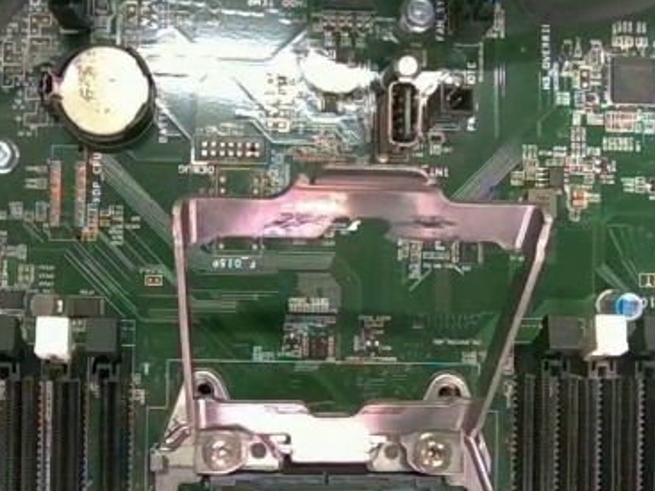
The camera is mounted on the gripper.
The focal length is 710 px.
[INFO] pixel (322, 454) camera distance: 153 mm
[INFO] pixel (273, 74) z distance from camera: 167 mm
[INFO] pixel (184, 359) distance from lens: 152 mm
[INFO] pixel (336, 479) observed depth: 154 mm
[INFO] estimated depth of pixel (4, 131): 158 mm
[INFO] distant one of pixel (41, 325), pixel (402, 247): pixel (402, 247)
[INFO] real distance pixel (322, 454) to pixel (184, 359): 37 mm
